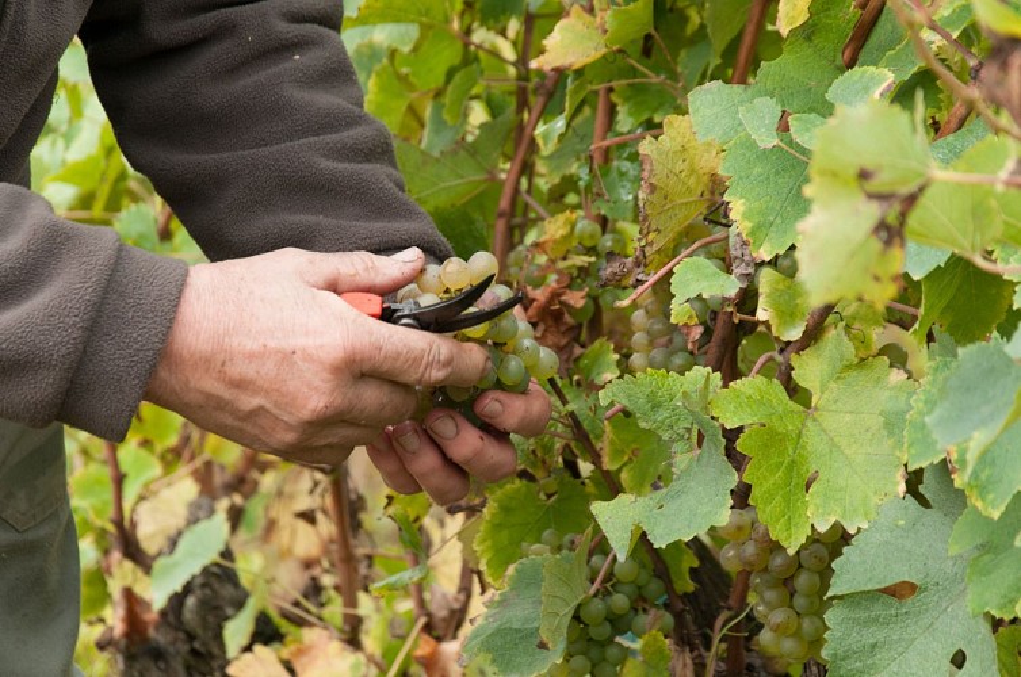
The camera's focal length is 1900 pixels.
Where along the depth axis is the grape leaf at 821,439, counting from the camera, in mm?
937
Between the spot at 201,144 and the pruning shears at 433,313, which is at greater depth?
spot at 201,144
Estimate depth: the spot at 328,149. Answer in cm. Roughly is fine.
114
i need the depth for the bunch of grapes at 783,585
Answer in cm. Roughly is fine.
103
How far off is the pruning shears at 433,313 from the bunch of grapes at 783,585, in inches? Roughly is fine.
10
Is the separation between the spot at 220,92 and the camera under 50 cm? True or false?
False
